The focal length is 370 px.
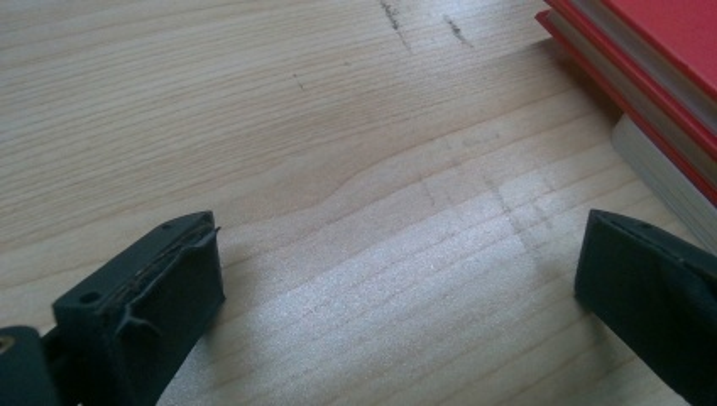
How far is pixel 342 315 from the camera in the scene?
94 millimetres

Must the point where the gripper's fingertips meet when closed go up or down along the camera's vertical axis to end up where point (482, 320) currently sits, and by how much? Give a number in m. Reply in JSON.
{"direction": "down", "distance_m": 0.022}

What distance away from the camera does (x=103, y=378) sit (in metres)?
0.06

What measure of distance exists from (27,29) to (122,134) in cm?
7.1

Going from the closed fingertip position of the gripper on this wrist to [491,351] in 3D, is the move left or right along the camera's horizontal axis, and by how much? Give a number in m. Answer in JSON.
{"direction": "right", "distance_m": 0.023}

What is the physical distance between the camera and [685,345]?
0.202 ft

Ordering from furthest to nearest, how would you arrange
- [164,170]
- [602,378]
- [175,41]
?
[175,41]
[164,170]
[602,378]

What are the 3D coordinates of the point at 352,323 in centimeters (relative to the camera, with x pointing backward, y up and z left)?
(-9.3, -3.1, 0.2)

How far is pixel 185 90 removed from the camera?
0.13 meters

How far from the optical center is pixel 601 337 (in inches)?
3.58

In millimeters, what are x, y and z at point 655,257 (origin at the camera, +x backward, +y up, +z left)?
(-66, -10, -53)

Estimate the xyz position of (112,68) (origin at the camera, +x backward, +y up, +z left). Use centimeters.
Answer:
(-13.3, 4.9, 9.0)

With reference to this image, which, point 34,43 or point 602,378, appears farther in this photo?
point 34,43

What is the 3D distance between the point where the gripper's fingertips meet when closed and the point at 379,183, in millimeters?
14

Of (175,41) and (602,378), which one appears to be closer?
(602,378)

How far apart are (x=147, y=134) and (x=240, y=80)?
3.6cm

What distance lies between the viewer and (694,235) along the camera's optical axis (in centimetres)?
10.2

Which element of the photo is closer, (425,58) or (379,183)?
(379,183)

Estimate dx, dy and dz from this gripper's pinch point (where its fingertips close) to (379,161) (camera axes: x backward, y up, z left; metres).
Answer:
(-0.001, 0.020, 0.003)

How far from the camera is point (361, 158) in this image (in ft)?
0.38

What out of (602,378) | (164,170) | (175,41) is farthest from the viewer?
(175,41)

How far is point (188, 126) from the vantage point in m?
0.12

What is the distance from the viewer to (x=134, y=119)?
0.403 ft

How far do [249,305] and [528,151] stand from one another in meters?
0.10

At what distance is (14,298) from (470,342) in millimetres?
121

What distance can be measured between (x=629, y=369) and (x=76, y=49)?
20.4cm

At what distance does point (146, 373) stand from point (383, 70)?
11.2 cm
